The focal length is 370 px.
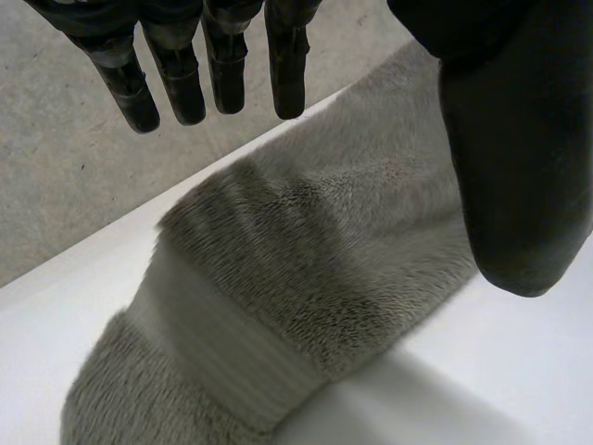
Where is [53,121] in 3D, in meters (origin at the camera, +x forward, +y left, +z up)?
(0.546, 0.370, 0.157)

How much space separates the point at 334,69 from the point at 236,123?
25.0cm

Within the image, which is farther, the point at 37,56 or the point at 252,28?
the point at 252,28

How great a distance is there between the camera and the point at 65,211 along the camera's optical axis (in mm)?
581

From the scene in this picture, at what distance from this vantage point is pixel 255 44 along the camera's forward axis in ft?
2.209

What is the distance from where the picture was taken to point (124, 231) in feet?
1.796

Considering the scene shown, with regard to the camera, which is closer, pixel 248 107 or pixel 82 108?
pixel 82 108

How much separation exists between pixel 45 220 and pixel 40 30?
0.277 m

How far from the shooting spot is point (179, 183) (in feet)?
2.160

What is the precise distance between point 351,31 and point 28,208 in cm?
69.0

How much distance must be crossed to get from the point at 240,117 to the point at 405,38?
0.458m

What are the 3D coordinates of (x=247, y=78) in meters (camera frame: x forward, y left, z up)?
(0.680, 0.093, 0.276)

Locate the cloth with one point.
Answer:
(315, 279)

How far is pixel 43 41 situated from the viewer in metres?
0.519

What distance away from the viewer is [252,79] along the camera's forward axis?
685 millimetres

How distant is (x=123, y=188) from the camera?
0.616 metres

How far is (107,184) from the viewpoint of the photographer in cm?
60.3
